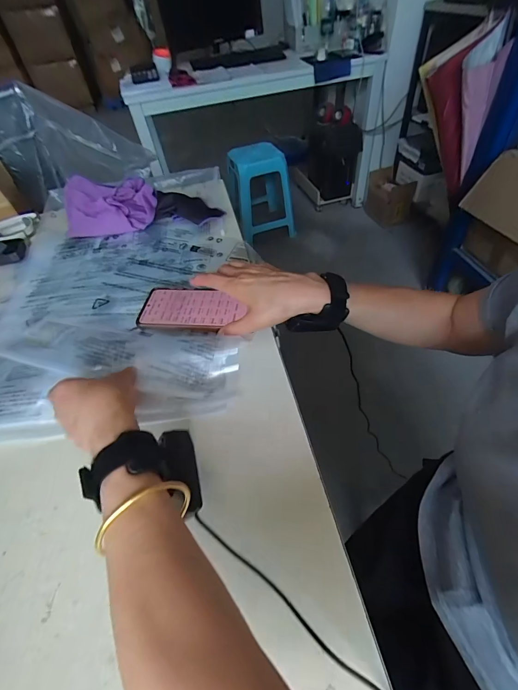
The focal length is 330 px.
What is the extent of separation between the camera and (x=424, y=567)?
0.37m

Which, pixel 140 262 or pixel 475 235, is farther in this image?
pixel 475 235

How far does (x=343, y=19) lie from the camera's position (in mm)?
1617

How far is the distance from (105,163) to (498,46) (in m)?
1.06

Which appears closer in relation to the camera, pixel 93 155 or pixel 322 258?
pixel 93 155

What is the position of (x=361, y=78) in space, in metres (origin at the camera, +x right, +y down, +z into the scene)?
(0.497, -1.297, 1.585)

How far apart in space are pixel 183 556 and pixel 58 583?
0.16 metres

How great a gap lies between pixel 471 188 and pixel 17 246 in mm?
1250

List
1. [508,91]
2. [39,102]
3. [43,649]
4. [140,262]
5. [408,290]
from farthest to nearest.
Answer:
[508,91], [39,102], [140,262], [408,290], [43,649]

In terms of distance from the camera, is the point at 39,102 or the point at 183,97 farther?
the point at 183,97

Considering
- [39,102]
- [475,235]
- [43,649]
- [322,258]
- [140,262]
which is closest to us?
[43,649]

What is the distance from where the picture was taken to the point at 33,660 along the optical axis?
0.24 meters

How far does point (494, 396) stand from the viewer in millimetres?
256

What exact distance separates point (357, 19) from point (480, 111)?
1131mm

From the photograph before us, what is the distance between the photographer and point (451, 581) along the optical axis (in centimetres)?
32.7

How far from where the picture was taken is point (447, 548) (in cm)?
35.0

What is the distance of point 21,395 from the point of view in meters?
0.37

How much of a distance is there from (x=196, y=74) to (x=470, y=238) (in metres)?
1.37

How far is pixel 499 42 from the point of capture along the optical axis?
863mm

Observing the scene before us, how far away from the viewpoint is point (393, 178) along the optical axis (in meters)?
1.93

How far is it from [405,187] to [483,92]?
0.83 metres

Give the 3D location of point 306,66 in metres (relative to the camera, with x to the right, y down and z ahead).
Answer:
(0.224, -1.306, 1.530)

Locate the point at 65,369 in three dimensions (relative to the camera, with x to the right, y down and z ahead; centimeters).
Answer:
(-22.3, 2.8, 37.5)
